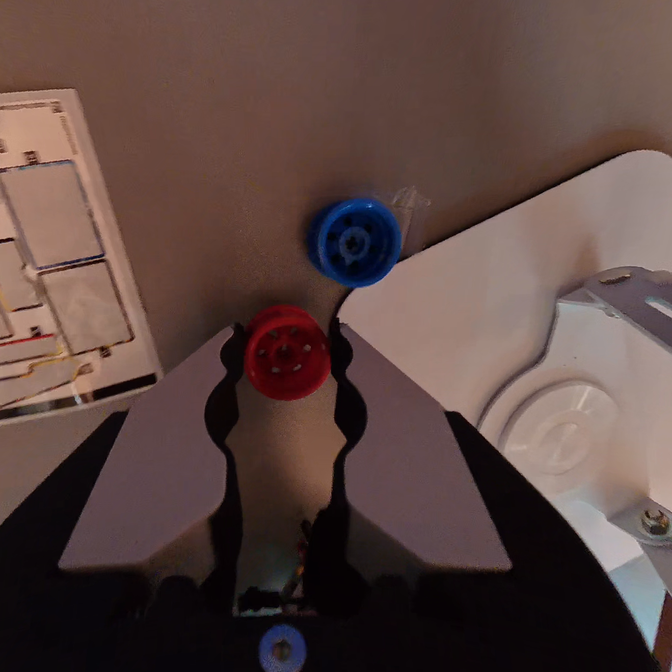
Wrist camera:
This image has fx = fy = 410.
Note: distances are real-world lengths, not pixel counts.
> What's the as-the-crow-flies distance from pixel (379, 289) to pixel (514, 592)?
127 millimetres
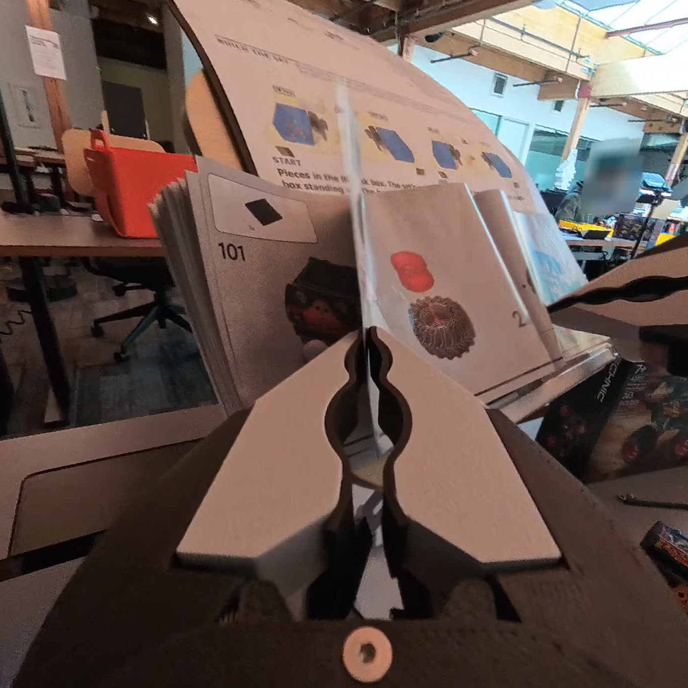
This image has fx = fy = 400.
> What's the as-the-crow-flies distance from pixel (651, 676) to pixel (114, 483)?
414 millimetres
